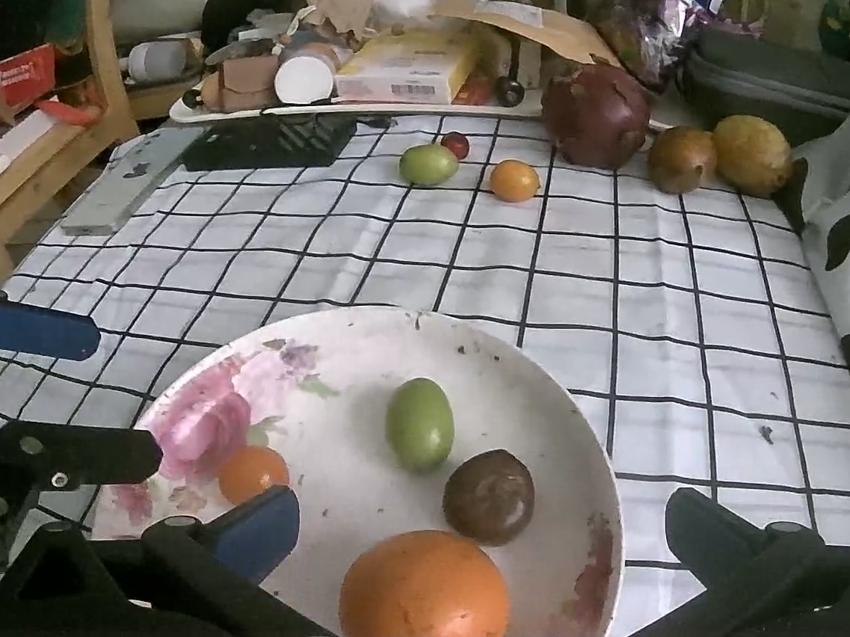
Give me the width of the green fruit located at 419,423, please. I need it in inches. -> Looks like 1.0in.
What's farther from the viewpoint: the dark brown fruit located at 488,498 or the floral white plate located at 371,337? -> It's the floral white plate.
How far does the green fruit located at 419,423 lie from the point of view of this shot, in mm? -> Estimated at 212mm.
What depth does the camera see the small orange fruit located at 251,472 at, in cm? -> Roughly 20.0cm from the viewpoint.
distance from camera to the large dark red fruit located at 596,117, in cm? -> Estimated at 34.1cm.
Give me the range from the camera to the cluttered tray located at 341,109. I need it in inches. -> Roughly 16.8in from the viewpoint.
